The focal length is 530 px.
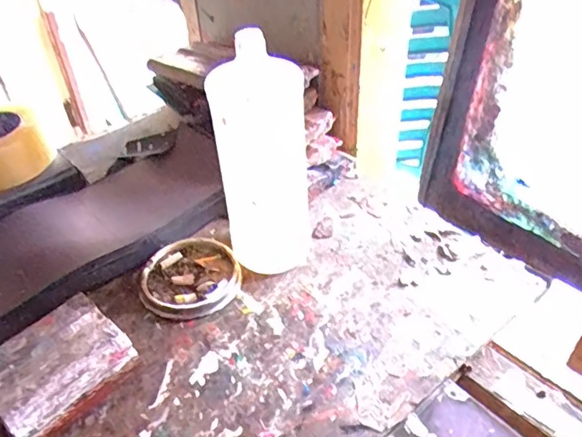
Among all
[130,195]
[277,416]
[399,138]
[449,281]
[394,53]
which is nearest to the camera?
[277,416]

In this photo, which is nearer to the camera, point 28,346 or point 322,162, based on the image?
point 28,346

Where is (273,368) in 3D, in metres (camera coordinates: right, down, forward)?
(-0.016, 0.132, 0.470)

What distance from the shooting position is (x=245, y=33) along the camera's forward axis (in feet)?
1.376

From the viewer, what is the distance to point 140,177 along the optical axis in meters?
0.610

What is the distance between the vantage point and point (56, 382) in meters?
0.436

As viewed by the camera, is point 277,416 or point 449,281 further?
point 449,281

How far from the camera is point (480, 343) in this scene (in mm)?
480

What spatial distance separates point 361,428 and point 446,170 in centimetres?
22.3

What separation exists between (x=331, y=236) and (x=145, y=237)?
20.1 cm

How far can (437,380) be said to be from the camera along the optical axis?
45.2 centimetres

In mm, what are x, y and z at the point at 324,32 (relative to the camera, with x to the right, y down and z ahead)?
(40, -218, 628)

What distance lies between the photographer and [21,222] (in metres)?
0.556

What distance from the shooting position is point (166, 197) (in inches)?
23.60

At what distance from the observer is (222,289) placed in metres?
0.530

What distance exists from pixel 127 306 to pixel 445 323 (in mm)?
304

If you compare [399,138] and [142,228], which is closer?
[142,228]

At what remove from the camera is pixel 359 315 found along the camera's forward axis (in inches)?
20.05

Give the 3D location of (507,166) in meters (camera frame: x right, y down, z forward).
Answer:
(0.165, -0.039, 0.406)

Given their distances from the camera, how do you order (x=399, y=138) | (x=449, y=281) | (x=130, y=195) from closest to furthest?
(x=449, y=281) < (x=130, y=195) < (x=399, y=138)

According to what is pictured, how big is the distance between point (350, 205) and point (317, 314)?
0.538 feet

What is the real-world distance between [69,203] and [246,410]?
0.984ft

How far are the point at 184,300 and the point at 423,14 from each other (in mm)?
447
